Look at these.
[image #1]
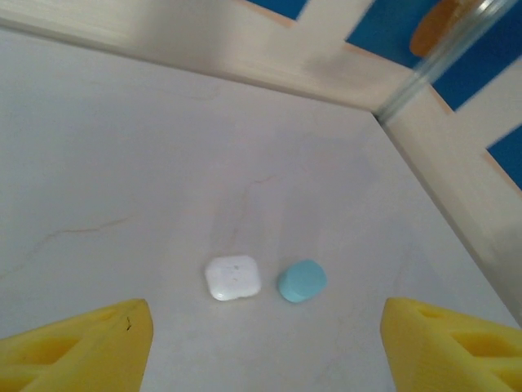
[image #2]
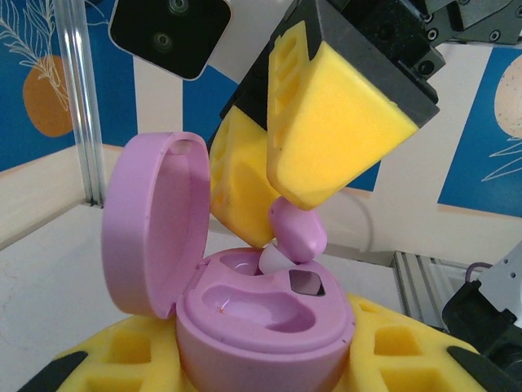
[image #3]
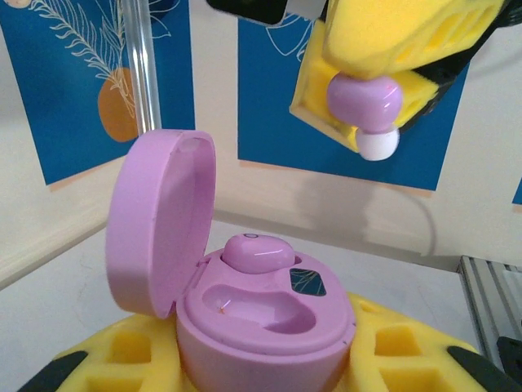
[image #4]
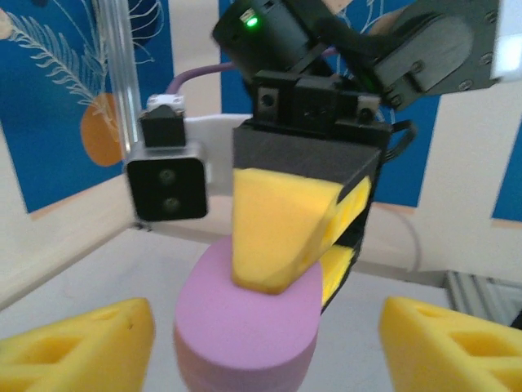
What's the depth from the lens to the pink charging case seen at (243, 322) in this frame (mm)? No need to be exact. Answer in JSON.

{"answer_mm": 82}

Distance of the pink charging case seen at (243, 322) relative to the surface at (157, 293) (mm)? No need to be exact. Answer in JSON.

{"answer_mm": 538}

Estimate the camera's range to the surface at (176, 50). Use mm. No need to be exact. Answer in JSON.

{"answer_mm": 675}

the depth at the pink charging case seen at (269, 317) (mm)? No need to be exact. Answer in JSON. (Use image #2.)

{"answer_mm": 71}

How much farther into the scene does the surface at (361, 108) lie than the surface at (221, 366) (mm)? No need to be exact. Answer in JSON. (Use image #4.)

{"answer_mm": 70}

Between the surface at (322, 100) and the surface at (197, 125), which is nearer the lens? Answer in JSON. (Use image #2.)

{"answer": "surface at (322, 100)"}

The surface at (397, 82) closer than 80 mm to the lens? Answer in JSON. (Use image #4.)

{"answer": false}

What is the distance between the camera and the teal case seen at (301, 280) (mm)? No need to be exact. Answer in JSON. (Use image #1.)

{"answer_mm": 360}

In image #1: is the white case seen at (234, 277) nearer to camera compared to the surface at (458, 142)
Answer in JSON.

{"answer": true}

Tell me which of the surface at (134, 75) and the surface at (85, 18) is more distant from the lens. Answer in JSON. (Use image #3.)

{"answer": "surface at (134, 75)"}

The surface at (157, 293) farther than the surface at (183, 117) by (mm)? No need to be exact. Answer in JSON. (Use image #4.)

{"answer_mm": 404}

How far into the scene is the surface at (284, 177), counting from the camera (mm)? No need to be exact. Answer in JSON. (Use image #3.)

{"answer_mm": 717}

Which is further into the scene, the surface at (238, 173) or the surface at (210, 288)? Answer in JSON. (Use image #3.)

{"answer": "surface at (238, 173)"}

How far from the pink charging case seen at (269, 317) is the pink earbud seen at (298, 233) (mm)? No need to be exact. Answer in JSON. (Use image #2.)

{"answer_mm": 24}

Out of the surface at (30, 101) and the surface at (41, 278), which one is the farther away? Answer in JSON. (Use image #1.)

{"answer": "surface at (30, 101)"}

